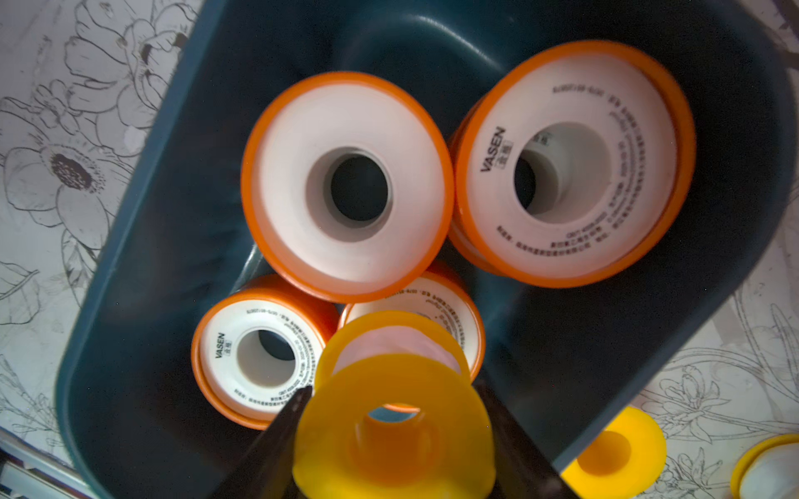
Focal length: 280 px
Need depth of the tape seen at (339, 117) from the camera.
9.2 cm
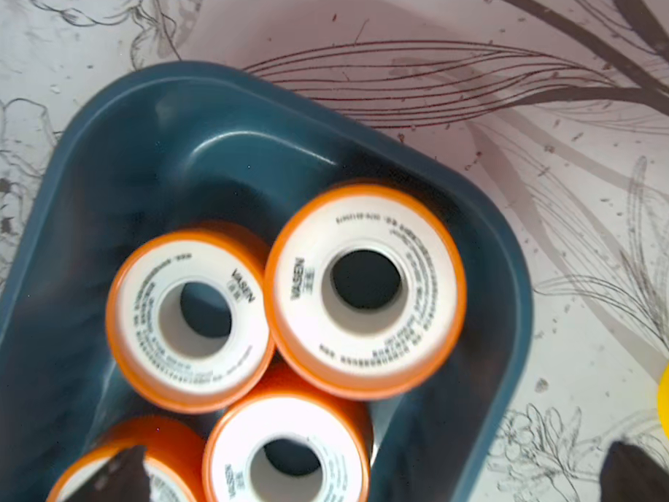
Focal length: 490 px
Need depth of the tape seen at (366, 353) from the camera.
17.8 cm
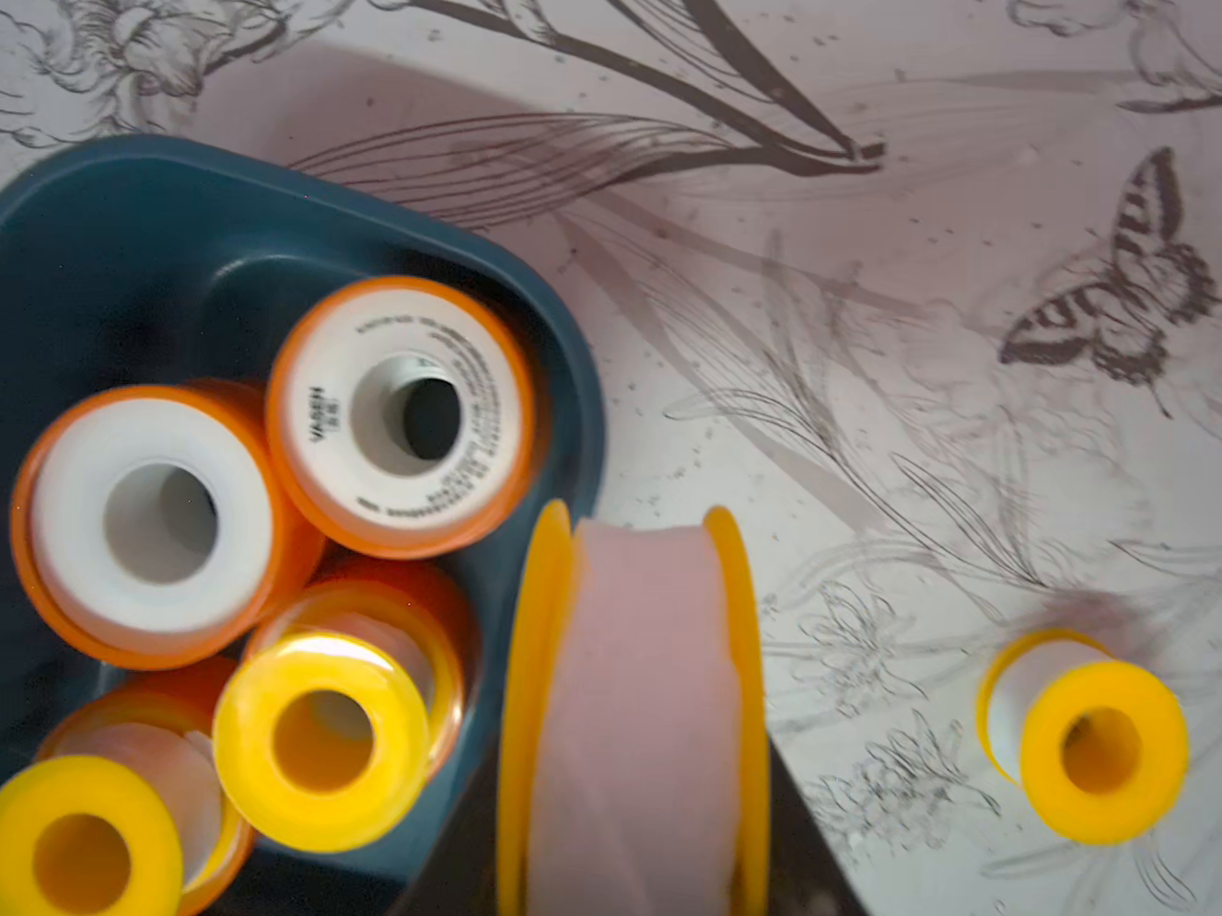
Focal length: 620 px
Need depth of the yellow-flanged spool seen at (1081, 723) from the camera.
21.4 cm
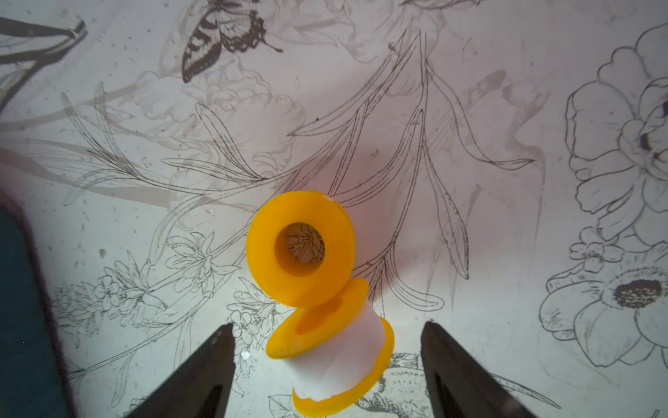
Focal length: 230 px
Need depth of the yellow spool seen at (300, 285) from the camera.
12.4 cm
